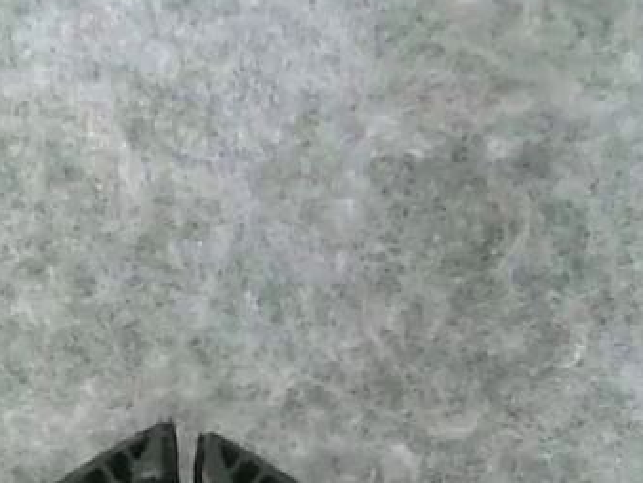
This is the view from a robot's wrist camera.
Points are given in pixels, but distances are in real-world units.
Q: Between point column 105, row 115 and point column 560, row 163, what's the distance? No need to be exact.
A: About 8 cm.
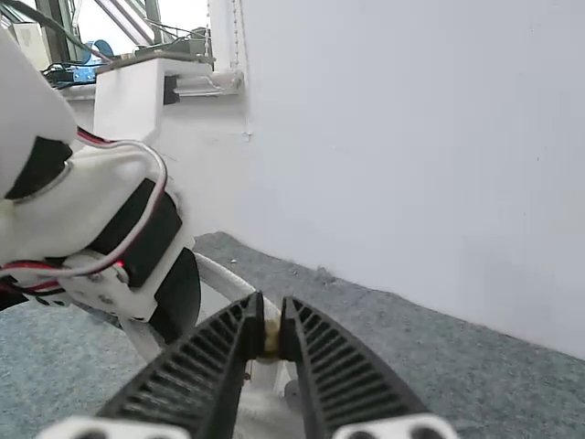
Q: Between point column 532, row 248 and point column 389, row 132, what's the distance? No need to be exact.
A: About 19 cm.
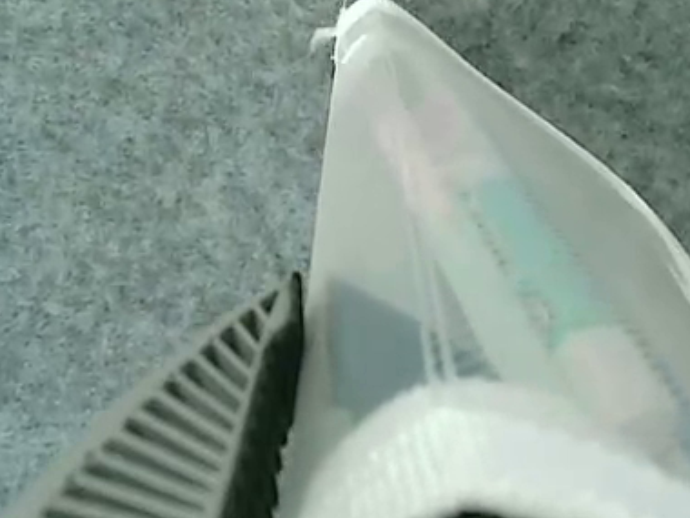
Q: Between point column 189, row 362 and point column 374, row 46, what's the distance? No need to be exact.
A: About 16 cm.
